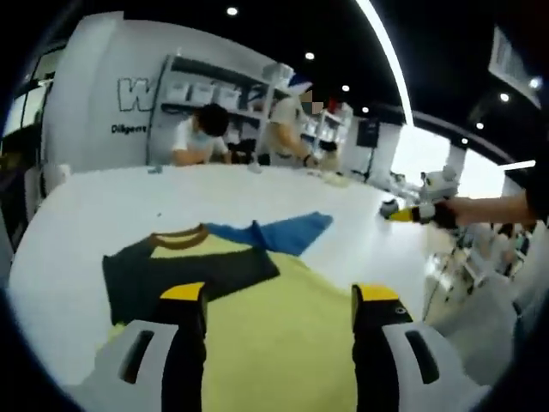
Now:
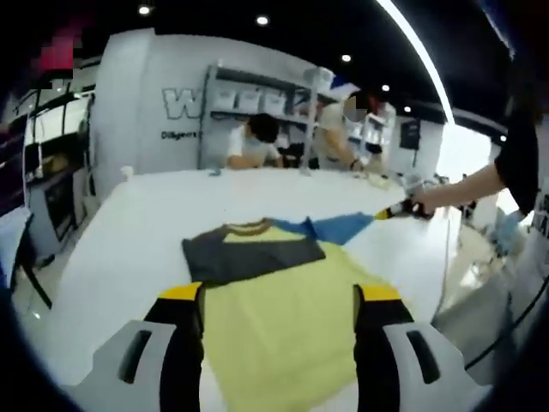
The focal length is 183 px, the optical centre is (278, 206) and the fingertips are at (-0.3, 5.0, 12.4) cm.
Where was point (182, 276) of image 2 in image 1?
[102, 306]
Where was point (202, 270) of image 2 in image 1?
[124, 299]
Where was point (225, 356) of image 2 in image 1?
out of view
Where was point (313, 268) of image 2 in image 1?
[265, 289]
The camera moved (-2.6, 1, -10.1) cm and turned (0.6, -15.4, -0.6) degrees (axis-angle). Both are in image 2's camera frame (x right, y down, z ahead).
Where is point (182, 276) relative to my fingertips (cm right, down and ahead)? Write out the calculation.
In image 1: (102, 306)
Lens distortion: too large to triangulate
Depth by eye ~ 28.9 cm
Right of the camera ~ -18.0 cm
Down from the camera ~ 13.1 cm
From the fingertips = (right, down, depth) - fingertips = (-18.0, 13.1, 28.9) - (-0.3, 5.0, 12.4) = (-17.7, 8.1, 16.5) cm
Between the fingers? no
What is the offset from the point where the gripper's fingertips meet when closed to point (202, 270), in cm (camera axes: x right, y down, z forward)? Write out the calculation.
In image 1: (124, 299)
Lens distortion: too large to triangulate
Depth by eye ~ 30.0 cm
Right of the camera ~ -13.9 cm
Down from the camera ~ 11.8 cm
From the fingertips = (right, down, depth) - fingertips = (-13.9, 11.8, 30.0) - (-0.3, 5.0, 12.4) = (-13.6, 6.8, 17.6) cm
Between the fingers? no
